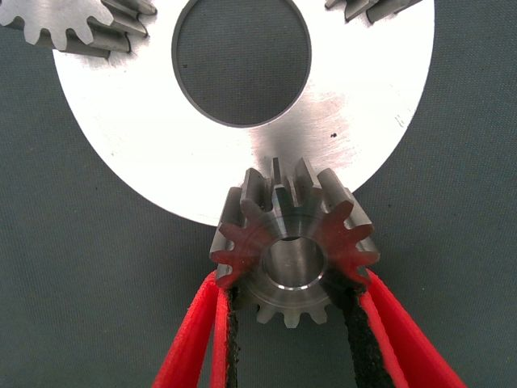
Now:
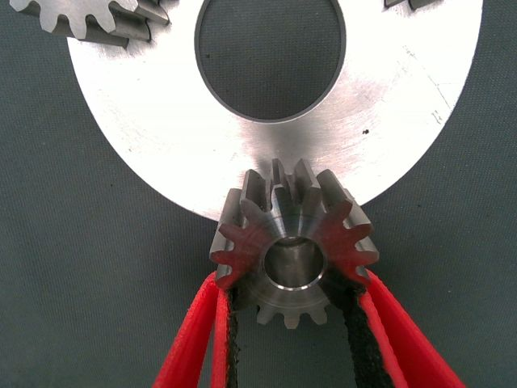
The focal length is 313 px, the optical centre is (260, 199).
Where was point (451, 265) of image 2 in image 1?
[424, 263]
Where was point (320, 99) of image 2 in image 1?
[291, 104]
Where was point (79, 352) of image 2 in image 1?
[65, 353]
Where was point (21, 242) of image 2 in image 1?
[9, 244]
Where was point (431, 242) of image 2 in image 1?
[403, 240]
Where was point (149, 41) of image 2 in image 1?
[128, 53]
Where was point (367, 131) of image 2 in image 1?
[334, 134]
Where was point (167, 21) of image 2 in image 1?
[145, 34]
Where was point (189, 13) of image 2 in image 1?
[166, 26]
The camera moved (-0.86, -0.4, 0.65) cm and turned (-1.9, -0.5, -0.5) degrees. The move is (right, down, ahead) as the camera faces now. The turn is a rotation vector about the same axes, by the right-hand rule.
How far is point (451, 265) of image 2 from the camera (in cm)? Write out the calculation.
Same point in image 1: (424, 263)
Lens distortion: small
Without the rotation = (424, 263) rotated by (1.9, 0.5, 0.5) degrees = (426, 254)
Parallax in x = 426 - 451 = -25 px
Pixels from centre = 426 - 260 = 166 px
Depth = (focal length * move right - pixels from centre * move ahead) / parallax = (313 * (-0.86) - 166 * 0.65) / (-25) = (-269.18 - 107.9) / (-25) = -377.08 / (-25) = 15.1 cm
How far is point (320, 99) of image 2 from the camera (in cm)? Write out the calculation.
Same point in image 1: (291, 104)
Lens distortion: small
Without the rotation = (291, 104) rotated by (1.9, 0.5, 0.5) degrees = (295, 93)
Parallax in x = 295 - 320 = -25 px
Pixels from centre = 295 - 260 = 35 px
Depth = (focal length * move right - pixels from centre * move ahead) / parallax = (313 * (-0.86) - 35 * 0.65) / (-25) = (-269.18 - 22.75) / (-25) = -291.93 / (-25) = 11.7 cm
